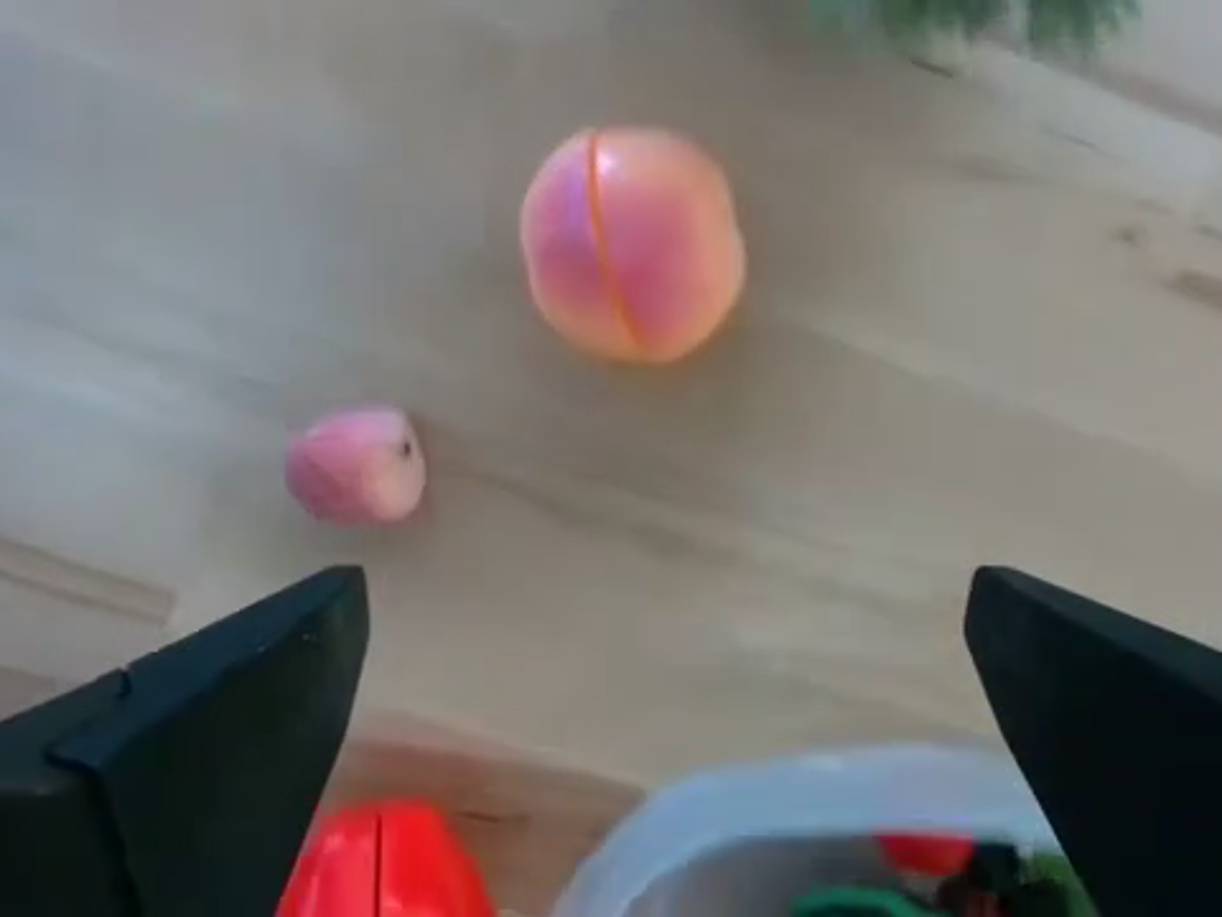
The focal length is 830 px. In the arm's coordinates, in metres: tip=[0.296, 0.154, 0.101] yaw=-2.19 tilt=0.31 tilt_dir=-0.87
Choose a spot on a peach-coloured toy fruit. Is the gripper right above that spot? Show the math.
Peach-coloured toy fruit: pixel (632, 238)
Spot straight below the gripper: (619, 515)
Offset right in the image ≈ 0.001 m
Offset up in the image ≈ 0.064 m
Image right, in the arm's axes = (cos(yaw), sin(yaw)) = (cos(-2.19), sin(-2.19)) = (-0.580, -0.814)
Image up, in the arm's axes = (-sin(yaw), cos(yaw)) = (0.814, -0.580)
Move = offset right · image right + offset up · image up = 0.001 · (-0.580, -0.814) + 0.064 · (0.814, -0.580) = (0.052, -0.038) m
Goal = tip + move = (0.296, 0.154) + (0.052, -0.038) = (0.348, 0.116) m
Length of the move = √(0.052² + (-0.038)²) = 0.064 m
Lined up (within 0.02 m)? 0.064 ≥ 0.02, so no
